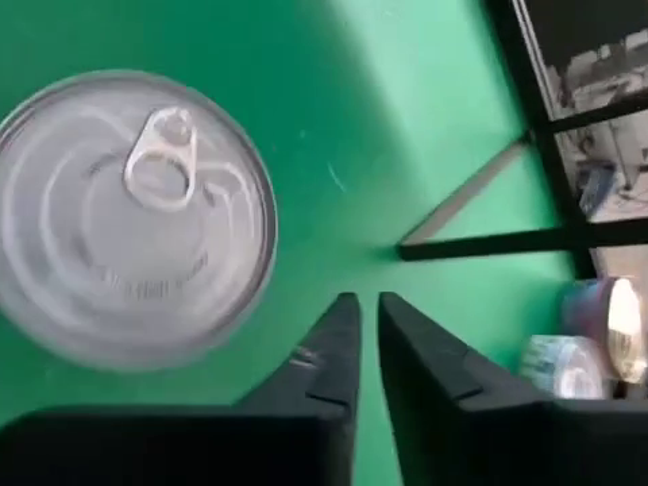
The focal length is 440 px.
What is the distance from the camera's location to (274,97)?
0.204 metres

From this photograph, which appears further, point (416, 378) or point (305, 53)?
point (305, 53)

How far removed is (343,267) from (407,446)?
14.1 cm

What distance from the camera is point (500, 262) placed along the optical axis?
12.17 inches

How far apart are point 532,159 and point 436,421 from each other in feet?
1.135

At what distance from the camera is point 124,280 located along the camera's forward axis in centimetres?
12.3

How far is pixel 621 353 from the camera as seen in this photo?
32.9 cm

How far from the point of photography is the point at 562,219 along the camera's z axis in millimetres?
377

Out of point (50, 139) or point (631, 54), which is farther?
point (631, 54)

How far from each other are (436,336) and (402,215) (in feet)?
0.580

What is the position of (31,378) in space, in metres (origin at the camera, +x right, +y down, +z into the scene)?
(-0.090, 0.042, 0.135)

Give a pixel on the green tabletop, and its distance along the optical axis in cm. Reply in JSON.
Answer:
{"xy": [351, 81], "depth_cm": 23.6}

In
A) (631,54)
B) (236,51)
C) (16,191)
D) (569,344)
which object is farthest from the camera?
(631,54)

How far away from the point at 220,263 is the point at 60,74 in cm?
8.5

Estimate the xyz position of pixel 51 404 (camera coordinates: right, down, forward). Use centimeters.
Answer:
(-8.5, 5.0, 13.8)

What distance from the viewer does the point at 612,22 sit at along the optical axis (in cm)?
199.4

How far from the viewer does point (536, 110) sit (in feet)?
1.162

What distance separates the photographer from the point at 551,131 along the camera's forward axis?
1.158ft

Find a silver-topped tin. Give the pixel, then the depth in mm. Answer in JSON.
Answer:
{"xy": [122, 220], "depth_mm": 125}
